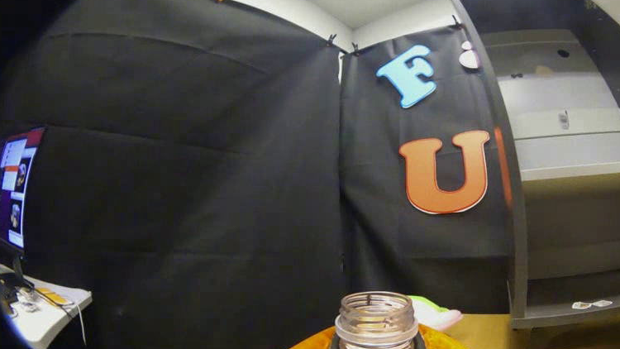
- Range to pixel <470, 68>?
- 75.9cm.
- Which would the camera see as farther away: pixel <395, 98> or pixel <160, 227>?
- Pixel <395, 98>.
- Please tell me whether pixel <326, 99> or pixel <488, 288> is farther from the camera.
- Pixel <326, 99>.
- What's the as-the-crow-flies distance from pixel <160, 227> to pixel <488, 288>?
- 94.4cm.
